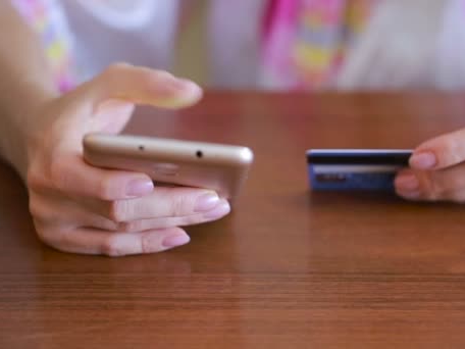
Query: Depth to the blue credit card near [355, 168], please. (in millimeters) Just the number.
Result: 572
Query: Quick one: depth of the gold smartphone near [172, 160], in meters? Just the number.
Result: 0.469
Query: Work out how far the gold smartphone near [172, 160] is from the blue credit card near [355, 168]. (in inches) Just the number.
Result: 5.2
